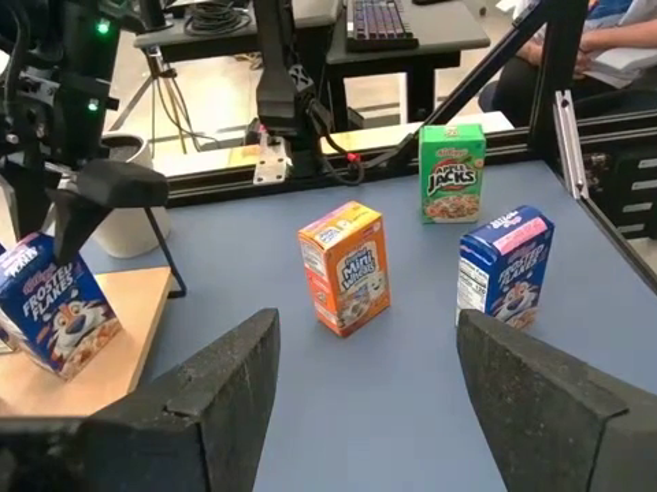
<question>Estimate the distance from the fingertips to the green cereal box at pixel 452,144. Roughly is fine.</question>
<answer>Looks like 0.44 metres.</answer>
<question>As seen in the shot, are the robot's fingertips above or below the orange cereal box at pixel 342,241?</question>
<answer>In the shot, the robot's fingertips are below the orange cereal box at pixel 342,241.</answer>
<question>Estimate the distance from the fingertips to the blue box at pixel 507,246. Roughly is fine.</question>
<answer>Looks like 0.28 metres.</answer>
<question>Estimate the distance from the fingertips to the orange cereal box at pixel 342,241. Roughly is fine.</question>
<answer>Looks like 0.29 metres.</answer>
